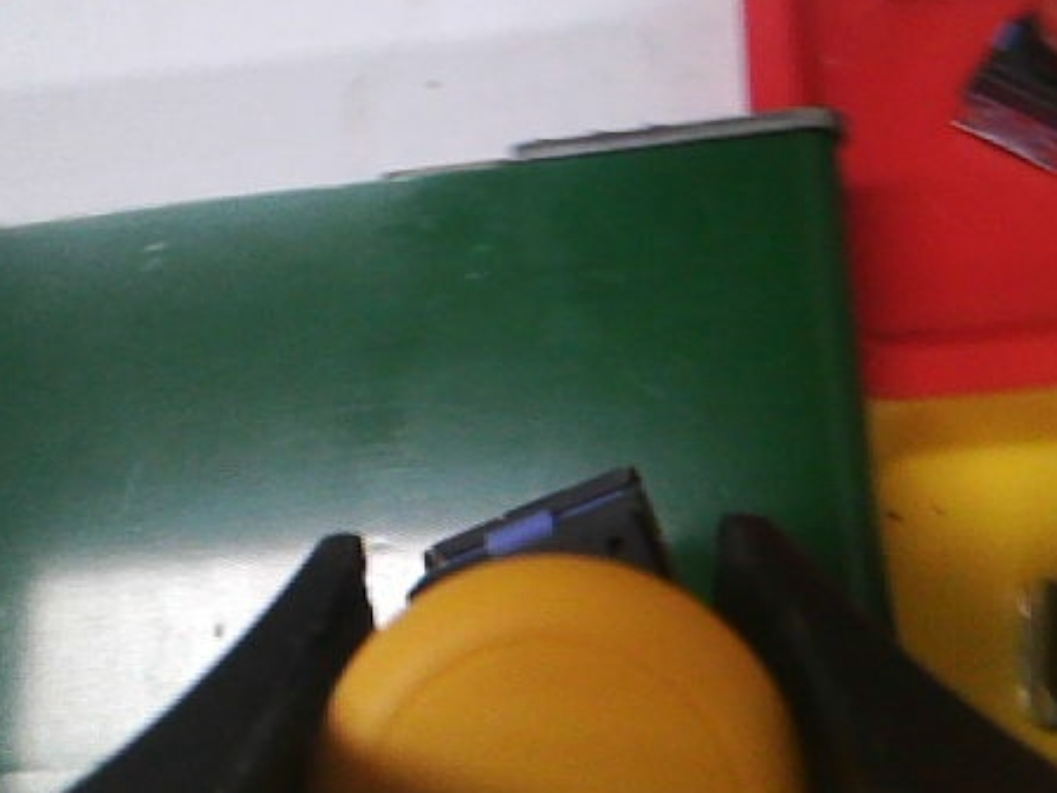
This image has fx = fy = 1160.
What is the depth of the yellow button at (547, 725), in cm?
8.2
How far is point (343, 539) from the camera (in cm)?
11.2
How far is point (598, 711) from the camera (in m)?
0.080
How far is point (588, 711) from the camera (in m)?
0.080
